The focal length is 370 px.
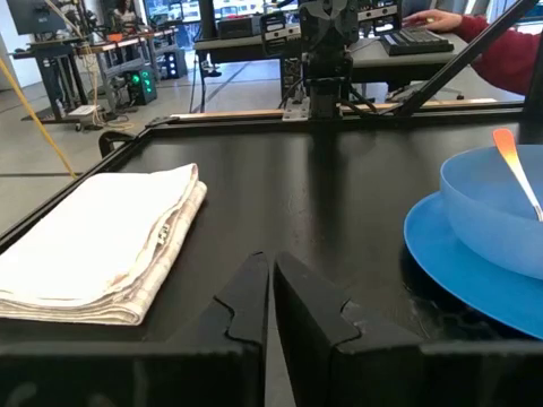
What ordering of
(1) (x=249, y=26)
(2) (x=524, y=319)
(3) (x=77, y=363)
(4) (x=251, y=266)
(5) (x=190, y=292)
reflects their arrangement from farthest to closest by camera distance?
(1) (x=249, y=26) > (5) (x=190, y=292) > (2) (x=524, y=319) > (4) (x=251, y=266) > (3) (x=77, y=363)

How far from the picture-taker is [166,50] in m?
5.05

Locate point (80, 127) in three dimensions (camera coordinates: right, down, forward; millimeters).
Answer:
(-2131, -854, 3907)

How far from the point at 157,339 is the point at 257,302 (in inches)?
9.62

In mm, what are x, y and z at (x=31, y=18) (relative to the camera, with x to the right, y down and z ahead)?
(-2450, -1890, 3508)

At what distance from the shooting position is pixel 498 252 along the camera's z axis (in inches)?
12.15

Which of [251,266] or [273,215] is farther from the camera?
[273,215]

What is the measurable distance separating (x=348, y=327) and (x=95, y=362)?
0.04m

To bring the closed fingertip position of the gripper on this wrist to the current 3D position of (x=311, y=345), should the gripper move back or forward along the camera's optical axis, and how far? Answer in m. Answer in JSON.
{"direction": "back", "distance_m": 0.039}

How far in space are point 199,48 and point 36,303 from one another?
104.7cm

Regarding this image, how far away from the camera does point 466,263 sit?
339mm

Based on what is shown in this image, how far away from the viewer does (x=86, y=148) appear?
3.34 m

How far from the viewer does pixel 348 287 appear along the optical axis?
0.33 meters

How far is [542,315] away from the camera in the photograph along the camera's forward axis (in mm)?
280

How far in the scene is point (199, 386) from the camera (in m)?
0.04

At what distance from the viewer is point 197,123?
800 millimetres

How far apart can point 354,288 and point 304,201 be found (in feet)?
0.55

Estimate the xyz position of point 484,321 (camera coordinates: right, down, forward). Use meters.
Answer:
(0.157, 0.088, 0.284)

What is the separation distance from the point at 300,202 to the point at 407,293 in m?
0.19

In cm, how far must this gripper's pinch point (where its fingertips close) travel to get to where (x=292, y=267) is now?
1.7

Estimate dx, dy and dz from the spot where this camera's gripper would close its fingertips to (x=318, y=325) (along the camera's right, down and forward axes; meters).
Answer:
(0.008, 0.001, -0.044)

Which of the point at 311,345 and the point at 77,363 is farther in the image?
the point at 311,345

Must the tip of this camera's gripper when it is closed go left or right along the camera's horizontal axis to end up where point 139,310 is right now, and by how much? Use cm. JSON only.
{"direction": "left", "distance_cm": 11.0}

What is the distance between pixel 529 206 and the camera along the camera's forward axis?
38.4 cm

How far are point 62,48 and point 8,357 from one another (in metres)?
4.60

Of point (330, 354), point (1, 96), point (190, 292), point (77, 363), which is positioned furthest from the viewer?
point (1, 96)
